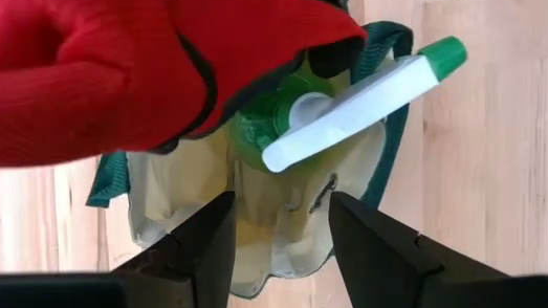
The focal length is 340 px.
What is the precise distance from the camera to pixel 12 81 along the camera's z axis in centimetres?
5.1

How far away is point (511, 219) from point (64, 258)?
451 mm

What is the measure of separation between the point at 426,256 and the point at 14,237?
0.483 m

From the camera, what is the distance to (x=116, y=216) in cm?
36.0

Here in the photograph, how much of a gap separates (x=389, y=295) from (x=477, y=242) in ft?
0.882

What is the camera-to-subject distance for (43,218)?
38.1cm

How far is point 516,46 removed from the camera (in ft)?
0.906

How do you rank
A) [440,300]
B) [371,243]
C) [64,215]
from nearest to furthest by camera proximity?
[440,300], [371,243], [64,215]

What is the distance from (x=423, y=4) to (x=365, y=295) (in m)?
0.279

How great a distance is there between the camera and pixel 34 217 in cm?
38.4

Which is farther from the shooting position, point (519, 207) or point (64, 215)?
point (64, 215)

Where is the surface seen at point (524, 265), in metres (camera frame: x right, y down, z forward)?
(0.203, 0.091, 0.285)

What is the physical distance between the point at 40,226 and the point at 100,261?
9.0 cm

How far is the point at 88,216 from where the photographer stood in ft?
1.206

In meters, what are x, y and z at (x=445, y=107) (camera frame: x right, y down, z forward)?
(0.142, -0.039, 0.289)

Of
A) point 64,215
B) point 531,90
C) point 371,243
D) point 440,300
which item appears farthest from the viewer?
point 64,215

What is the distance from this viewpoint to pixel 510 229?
0.286 m

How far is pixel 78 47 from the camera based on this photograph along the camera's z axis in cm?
5.8

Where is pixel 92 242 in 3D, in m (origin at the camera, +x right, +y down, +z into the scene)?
(-0.204, 0.099, 0.368)

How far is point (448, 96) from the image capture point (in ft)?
0.945

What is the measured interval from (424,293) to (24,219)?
18.35 inches

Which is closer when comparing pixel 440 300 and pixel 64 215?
pixel 440 300
